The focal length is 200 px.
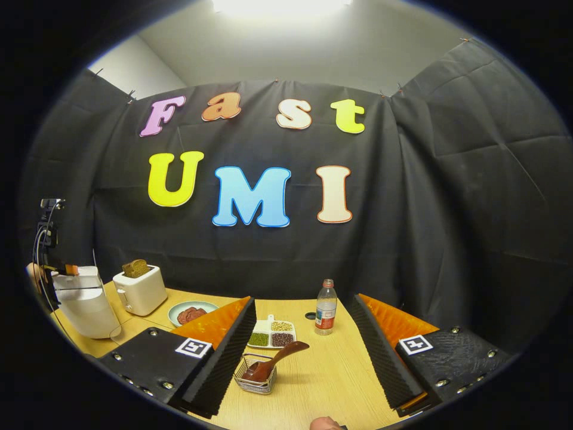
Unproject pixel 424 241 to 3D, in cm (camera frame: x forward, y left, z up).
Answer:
(60.6, -53.7, -11.8)

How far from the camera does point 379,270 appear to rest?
2.473ft

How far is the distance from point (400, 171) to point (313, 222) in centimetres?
52.5

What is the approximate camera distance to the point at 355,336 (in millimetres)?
441

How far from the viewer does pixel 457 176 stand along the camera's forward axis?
49.8cm

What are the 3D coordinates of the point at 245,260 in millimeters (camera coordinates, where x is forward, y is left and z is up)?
(844, 190, -236)

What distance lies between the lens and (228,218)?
851 mm

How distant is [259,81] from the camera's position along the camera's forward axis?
2.960 feet

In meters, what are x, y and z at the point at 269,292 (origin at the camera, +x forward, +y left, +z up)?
(0.837, 0.086, -0.412)

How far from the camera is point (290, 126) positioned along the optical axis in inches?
35.09

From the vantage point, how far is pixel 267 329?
0.504 meters

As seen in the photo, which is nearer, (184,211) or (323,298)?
(323,298)

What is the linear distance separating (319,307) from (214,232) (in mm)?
595

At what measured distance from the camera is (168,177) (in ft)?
2.753

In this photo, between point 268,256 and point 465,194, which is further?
point 268,256

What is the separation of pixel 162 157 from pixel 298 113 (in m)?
0.773

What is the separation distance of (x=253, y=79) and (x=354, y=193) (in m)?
1.033

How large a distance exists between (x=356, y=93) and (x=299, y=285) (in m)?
1.308

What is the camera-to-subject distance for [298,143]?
2.902 feet

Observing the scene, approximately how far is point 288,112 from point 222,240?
32.16 inches
